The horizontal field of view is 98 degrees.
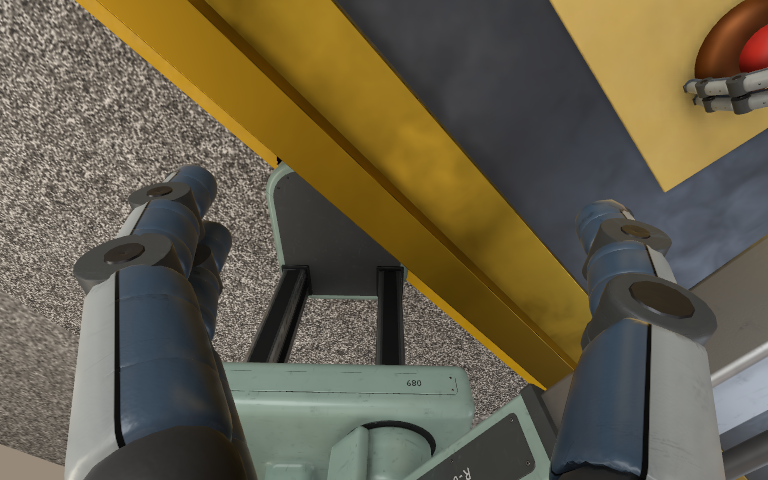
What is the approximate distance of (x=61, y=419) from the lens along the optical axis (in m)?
2.249

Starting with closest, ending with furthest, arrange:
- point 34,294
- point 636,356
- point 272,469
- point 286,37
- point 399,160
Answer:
1. point 636,356
2. point 286,37
3. point 399,160
4. point 272,469
5. point 34,294

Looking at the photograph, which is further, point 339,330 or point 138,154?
point 339,330

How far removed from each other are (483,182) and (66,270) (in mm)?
2017

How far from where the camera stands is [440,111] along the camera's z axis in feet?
1.448

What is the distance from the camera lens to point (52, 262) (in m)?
1.571

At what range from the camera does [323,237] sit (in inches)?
46.30

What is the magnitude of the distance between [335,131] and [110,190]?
4.776 feet

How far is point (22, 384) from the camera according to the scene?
2056 millimetres

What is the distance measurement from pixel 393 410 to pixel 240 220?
3.873ft

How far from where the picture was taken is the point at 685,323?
0.069 metres

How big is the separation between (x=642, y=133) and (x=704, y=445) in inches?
20.74

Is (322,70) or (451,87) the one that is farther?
(451,87)

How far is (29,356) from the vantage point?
1920 millimetres

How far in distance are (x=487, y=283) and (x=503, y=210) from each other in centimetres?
10.5

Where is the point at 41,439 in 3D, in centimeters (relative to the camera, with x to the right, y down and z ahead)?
(-242.6, 141.3, 238.4)

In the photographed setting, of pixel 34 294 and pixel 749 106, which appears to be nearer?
pixel 749 106

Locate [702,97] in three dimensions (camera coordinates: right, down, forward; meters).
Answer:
(0.377, -0.169, 0.398)

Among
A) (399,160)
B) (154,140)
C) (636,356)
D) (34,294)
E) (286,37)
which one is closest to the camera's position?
(636,356)

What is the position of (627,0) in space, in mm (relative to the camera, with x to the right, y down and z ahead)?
(271, -266, 374)

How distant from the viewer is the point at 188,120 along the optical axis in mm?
1227

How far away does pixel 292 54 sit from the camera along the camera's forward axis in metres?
0.356

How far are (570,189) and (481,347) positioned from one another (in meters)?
1.513
